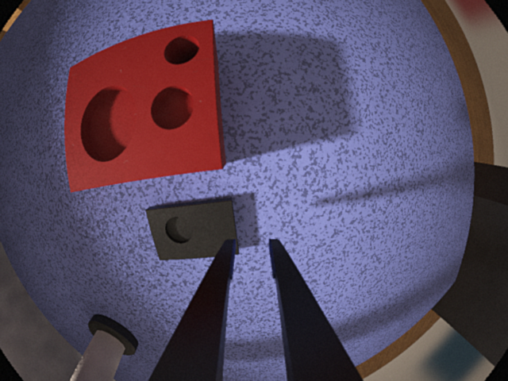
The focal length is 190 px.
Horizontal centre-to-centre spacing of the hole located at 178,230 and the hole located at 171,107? ~9.1 cm
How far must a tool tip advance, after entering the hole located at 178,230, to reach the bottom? ~0.5 cm
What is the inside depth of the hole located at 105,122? ~1.1 cm
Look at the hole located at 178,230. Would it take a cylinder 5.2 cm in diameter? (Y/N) N
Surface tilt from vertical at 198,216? ~90 degrees
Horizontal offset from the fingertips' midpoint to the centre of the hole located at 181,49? ~13.0 cm
